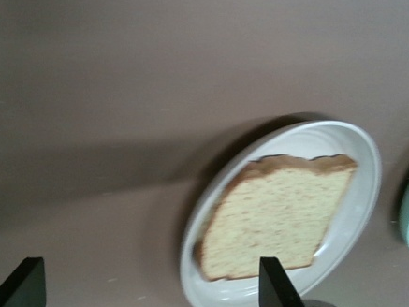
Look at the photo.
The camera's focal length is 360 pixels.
### How much further along its pointing direction must the tool tip go to reach the level of the bread at 276,218? Give it in mm. Digits only.
132

### Would you need to slide right to line up with the bread at 276,218?
Yep

